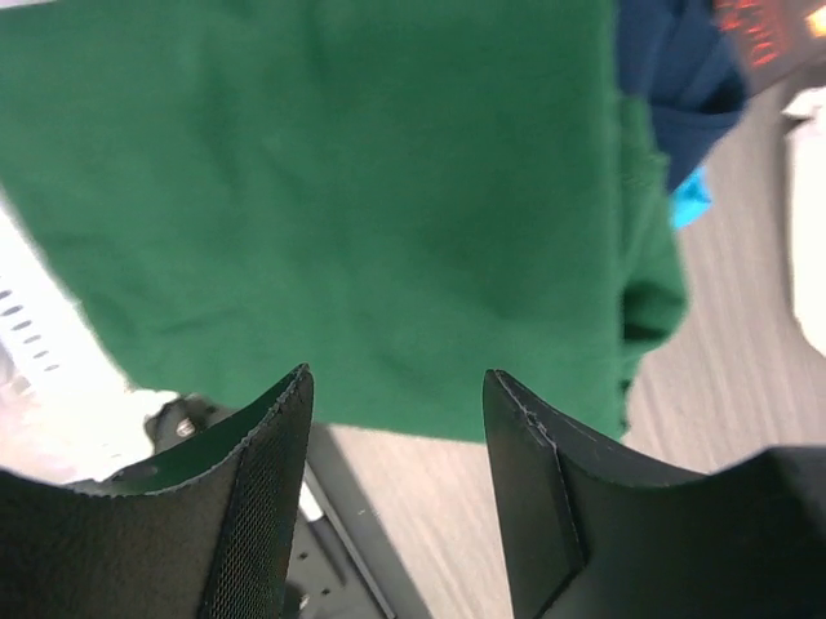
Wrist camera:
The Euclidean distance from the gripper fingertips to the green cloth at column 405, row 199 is 6.6 cm.
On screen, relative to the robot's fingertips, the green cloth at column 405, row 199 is higher.
